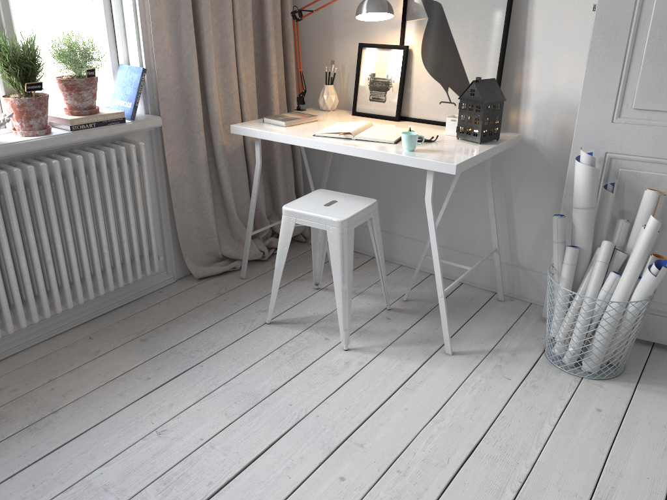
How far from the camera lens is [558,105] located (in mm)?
2373

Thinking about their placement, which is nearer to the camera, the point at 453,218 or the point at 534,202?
the point at 534,202

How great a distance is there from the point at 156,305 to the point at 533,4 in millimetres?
2054

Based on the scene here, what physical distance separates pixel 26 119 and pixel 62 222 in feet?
1.30

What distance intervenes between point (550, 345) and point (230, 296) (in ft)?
4.70

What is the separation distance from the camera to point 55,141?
7.03ft

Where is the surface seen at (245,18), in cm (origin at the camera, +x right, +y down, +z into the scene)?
(-41, -108, 271)

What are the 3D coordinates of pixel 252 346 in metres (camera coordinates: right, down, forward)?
(-0.33, 0.39, 2.34)

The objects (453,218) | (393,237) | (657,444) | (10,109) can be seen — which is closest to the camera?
(657,444)

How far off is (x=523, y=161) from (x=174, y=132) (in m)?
1.55

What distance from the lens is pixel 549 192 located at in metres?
2.51

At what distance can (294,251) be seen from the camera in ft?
10.6

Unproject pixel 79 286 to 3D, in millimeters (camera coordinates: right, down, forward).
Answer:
(-1022, 146, 2328)

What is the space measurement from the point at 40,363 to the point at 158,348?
1.43 ft

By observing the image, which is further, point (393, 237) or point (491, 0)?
point (393, 237)

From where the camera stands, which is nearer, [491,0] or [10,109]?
[10,109]

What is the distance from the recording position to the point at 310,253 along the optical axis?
3210mm

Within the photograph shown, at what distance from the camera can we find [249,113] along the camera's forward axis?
2.83m

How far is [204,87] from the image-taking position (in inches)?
103

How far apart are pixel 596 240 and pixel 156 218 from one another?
6.30 ft

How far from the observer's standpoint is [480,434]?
6.17 ft

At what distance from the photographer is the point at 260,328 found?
248 centimetres

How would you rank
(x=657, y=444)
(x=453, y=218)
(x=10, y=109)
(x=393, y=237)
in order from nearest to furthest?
(x=657, y=444) → (x=10, y=109) → (x=453, y=218) → (x=393, y=237)
